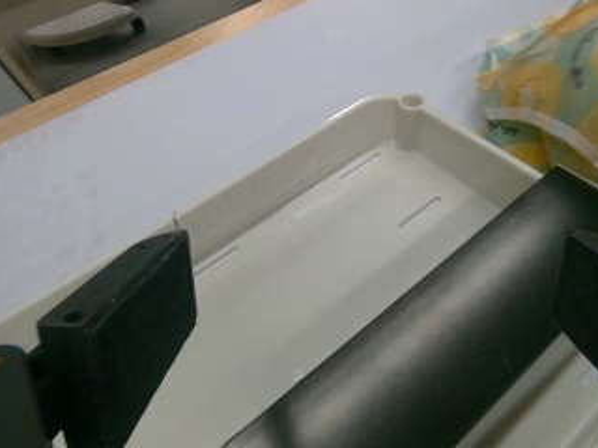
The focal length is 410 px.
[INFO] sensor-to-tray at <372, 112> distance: 26 cm
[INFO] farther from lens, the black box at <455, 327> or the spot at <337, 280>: the spot at <337, 280>
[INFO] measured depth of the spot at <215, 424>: 19 cm
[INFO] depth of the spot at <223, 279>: 24 cm
